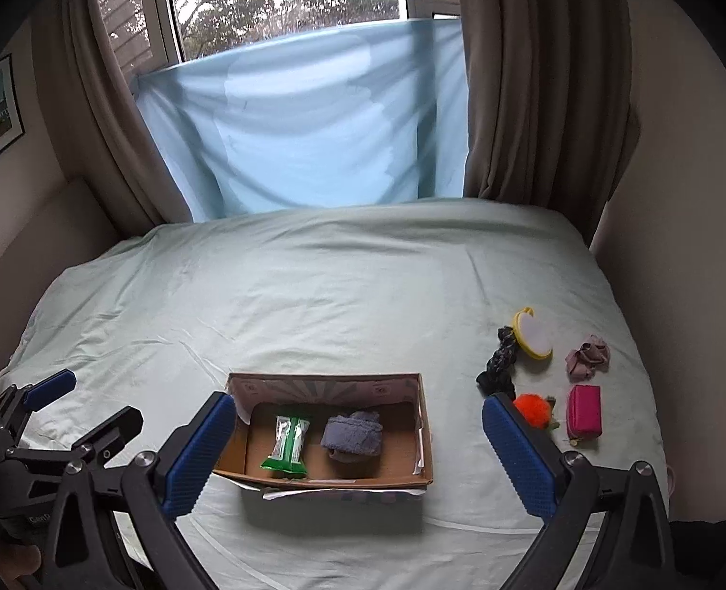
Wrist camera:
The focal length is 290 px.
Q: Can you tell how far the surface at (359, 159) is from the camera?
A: Looks like 100.1 centimeters.
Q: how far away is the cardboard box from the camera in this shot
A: Roughly 34.5 centimeters from the viewpoint.
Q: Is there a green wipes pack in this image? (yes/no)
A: yes
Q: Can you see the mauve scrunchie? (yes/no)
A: yes
